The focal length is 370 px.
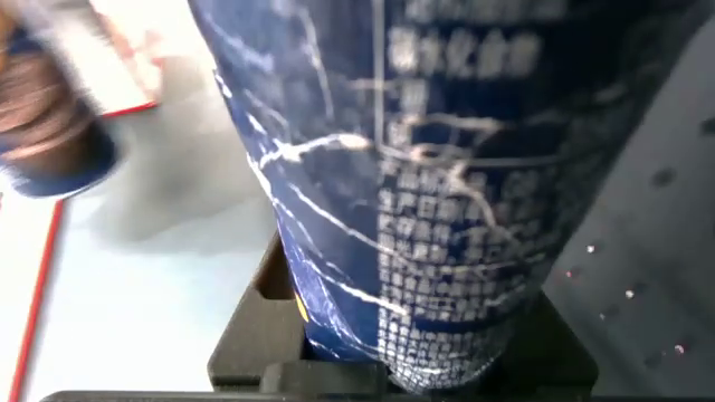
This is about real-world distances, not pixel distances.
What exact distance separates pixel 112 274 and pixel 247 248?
0.290ft

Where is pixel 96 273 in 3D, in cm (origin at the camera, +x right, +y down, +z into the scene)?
(-17.0, 4.8, 23.9)

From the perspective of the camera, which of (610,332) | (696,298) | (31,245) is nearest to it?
(696,298)

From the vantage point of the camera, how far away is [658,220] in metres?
0.150

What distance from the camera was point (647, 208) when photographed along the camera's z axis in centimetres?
15.3

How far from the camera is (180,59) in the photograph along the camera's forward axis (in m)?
0.398

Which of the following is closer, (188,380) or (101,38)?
(188,380)

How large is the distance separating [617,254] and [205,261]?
236mm

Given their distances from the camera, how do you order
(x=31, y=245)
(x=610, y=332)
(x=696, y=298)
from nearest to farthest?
(x=696, y=298), (x=610, y=332), (x=31, y=245)

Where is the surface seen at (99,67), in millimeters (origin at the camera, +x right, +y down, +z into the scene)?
(-212, -110, 301)

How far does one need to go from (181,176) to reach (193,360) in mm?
145

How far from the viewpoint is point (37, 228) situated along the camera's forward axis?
0.258m

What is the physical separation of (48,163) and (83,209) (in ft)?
0.278

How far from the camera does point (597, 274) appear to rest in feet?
0.612

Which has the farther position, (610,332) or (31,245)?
(31,245)

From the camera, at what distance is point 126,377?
20.0cm

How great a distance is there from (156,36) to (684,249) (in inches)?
20.42

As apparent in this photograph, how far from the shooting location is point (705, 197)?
0.132 m

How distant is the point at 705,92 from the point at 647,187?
0.136 ft

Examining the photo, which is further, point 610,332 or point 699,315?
point 610,332

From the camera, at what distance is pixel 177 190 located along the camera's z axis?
279 millimetres

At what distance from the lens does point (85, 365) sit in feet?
0.673

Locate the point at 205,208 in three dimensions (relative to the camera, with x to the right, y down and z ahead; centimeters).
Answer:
(-11.1, 0.6, 26.9)
